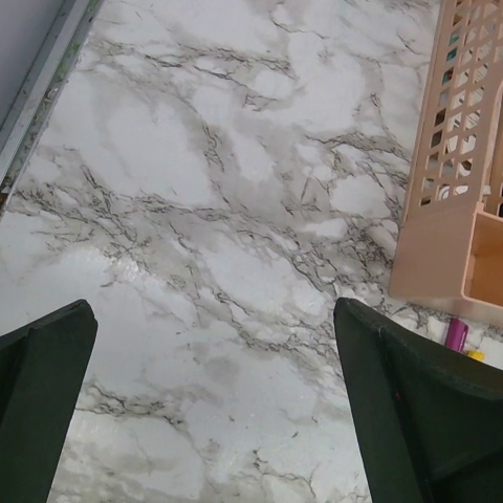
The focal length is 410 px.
The separation between the fingertips and the orange plastic organiser located at (479, 256) measures thirty-three centimetres.
